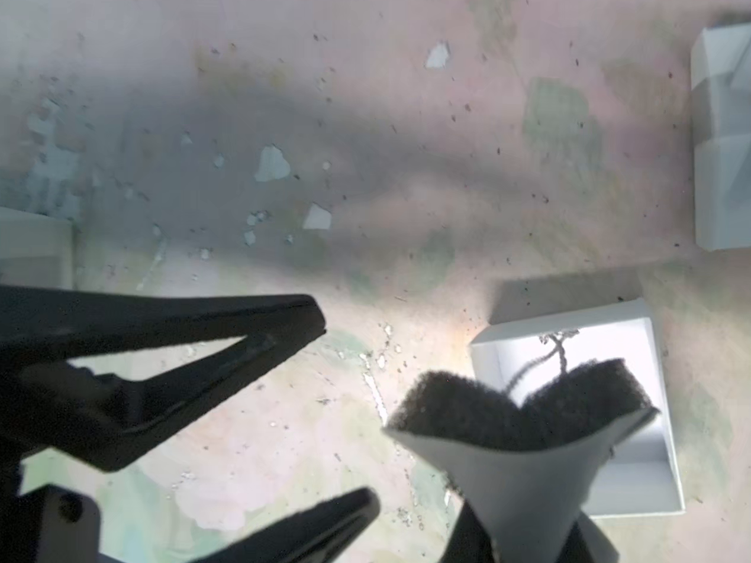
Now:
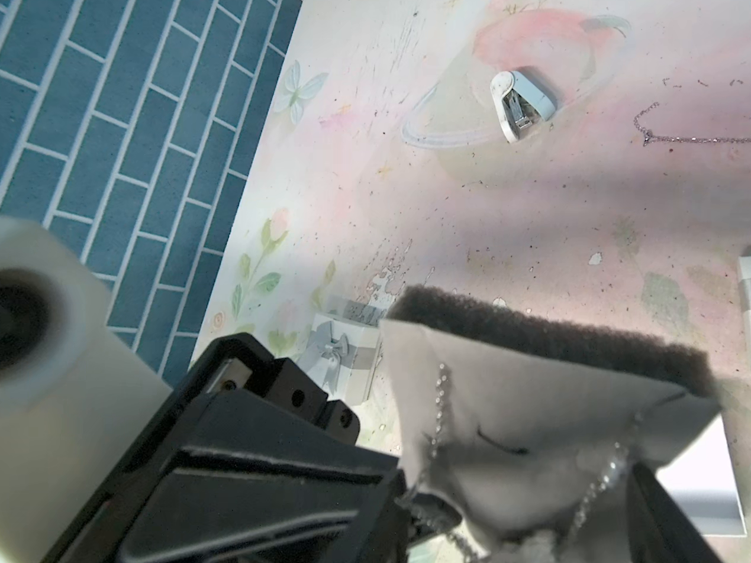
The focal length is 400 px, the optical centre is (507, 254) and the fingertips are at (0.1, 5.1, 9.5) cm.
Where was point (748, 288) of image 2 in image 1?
[712, 97]
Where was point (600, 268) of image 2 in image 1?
[448, 75]
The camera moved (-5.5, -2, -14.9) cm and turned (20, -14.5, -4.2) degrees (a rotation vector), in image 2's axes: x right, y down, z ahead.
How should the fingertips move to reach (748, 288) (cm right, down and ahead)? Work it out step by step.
In image 1: (712, 97)
Lens distortion: small
Without the rotation = (712, 97) rotated by (-20, 14.5, 4.2) degrees = (848, 251)
Disparity in x = 848 − 748 = 100 px
Pixels from centre = 848 − 507 = 341 px
Depth = (focal length × move right − pixels from centre × move ahead) ÷ disparity = (400 × (-5.5) − 341 × (-14.9)) ÷ 100 = (-2200 − (-5080.9)) ÷ 100 = 2880.9 ÷ 100 = 28.8 cm
Right of the camera ≈ 17.3 cm
Down from the camera ≈ 2.3 cm
Offset = (right, down, depth) − fingertips = (17.3, 2.3, 28.8) − (0.1, 5.1, 9.5) = (17.2, -2.8, 19.3) cm
Between the fingers? no
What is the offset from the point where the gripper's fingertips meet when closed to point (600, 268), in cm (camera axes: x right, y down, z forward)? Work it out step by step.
In image 1: (448, 75)
Lens distortion: small, but non-square pixels can throw off triangulation
Estimated depth ≈ 34.5 cm
Right of the camera = (x − centre x) × depth ÷ focal length = (600 − 507) × 34.5 ÷ 400 = 8.0 cm
Down from the camera = (y − centre y) × depth ÷ focal length = (268 − 254) × 34.5 ÷ 400 = 1.2 cm
Offset = (right, down, depth) − fingertips = (8.0, 1.2, 34.5) − (0.1, 5.1, 9.5) = (7.9, -3.9, 25.0) cm
Between the fingers? no
